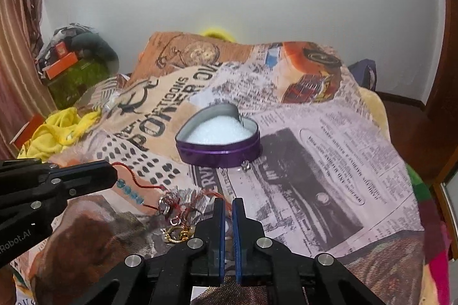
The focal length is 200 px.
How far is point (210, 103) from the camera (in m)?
0.311
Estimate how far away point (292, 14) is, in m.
1.032
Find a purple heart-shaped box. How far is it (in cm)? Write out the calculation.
Pixel: (215, 156)
Endpoints: (175, 140), (259, 132)
Apparent size = √((259 − 175)² + (140 − 132)²) = 84 px
True size ≈ 10.1 cm
Depth = focal length × true size / apparent size = 200 × 10.1 / 84 = 24.0 cm
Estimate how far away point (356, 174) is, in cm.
18.9
